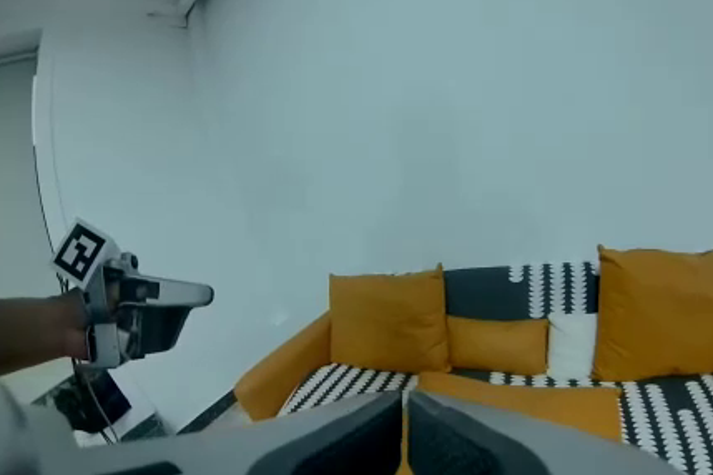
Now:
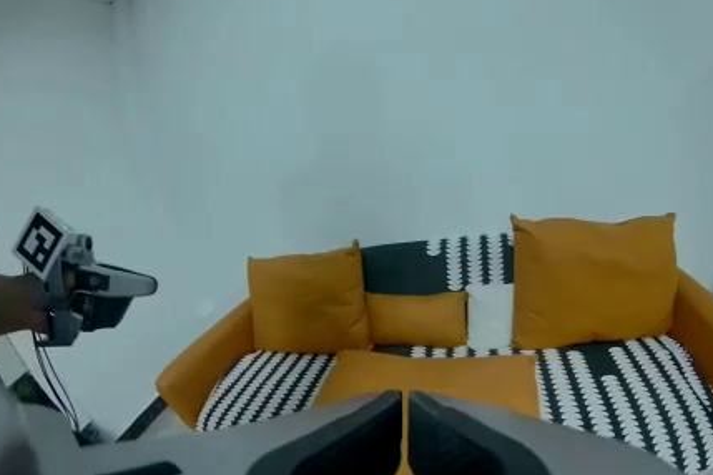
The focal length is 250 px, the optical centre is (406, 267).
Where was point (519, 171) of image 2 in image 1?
[603, 200]
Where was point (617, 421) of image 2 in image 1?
[690, 455]
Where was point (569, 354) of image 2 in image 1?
[648, 387]
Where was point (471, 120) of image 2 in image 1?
[555, 149]
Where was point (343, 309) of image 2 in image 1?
[423, 331]
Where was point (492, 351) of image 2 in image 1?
[572, 381]
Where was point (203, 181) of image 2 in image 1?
[287, 200]
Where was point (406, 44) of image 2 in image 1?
[489, 74]
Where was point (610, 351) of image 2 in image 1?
[687, 385]
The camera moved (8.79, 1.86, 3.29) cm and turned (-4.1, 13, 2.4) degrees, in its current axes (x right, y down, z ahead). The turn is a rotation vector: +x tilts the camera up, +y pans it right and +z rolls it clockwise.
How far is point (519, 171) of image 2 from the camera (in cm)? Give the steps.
In image 1: (603, 200)
Lens distortion: too large to triangulate
Depth ≈ 71.4 cm
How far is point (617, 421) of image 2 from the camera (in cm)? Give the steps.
In image 1: (690, 455)
Lens distortion: too large to triangulate
Depth ≈ 40.6 cm
